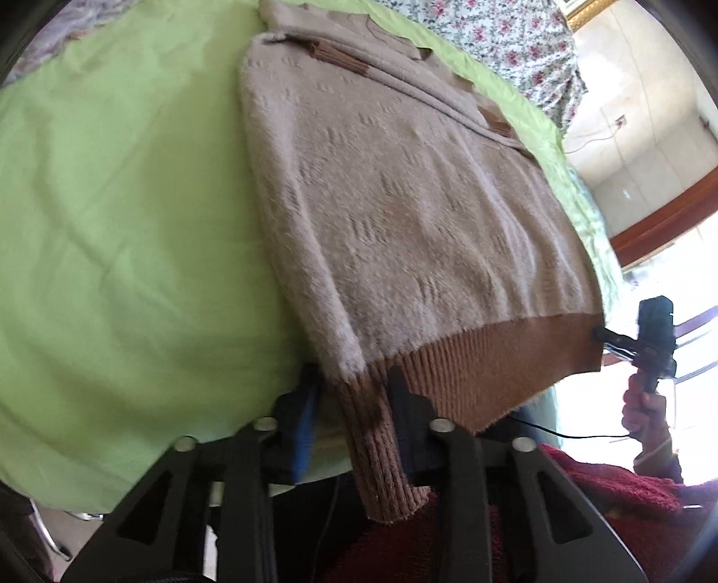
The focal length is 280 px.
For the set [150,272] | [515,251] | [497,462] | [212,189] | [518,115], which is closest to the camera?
[497,462]

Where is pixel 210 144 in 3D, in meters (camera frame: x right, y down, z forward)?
(-0.097, -0.105, 0.145)

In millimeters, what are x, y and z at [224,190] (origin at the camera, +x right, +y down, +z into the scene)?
(-78, -66, 141)

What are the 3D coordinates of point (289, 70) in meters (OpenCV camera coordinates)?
(-0.061, -0.212, 0.183)

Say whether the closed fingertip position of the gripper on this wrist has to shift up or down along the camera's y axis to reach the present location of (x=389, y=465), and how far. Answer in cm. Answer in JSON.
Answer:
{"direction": "down", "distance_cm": 3.7}

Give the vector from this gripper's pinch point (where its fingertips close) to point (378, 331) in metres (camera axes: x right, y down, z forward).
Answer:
(0.012, -0.020, 0.004)

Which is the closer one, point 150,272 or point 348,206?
point 150,272

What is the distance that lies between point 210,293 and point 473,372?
160 mm

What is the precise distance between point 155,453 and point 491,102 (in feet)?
2.256

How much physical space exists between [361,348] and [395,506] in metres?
0.077

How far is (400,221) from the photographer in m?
0.170

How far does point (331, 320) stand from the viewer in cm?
11.9

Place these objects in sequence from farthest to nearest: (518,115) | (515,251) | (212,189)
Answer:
(518,115) > (515,251) > (212,189)

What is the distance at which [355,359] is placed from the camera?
11.7cm

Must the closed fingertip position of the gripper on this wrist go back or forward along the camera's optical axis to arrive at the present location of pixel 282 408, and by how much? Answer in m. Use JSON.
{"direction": "back", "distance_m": 0.046}

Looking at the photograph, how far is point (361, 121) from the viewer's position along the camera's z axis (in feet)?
0.648

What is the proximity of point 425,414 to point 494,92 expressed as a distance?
0.819 meters

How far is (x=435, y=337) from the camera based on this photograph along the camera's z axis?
15.2 cm

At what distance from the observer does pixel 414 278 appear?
6.26 inches

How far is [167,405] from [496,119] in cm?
59.8

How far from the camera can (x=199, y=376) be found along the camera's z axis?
11.3 cm

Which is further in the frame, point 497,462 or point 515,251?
point 515,251

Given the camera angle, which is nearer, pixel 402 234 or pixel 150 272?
pixel 150 272

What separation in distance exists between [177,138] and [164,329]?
0.130 m

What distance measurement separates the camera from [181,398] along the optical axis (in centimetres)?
10.5

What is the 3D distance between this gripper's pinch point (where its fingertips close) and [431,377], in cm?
4.3

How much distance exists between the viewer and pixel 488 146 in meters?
0.315
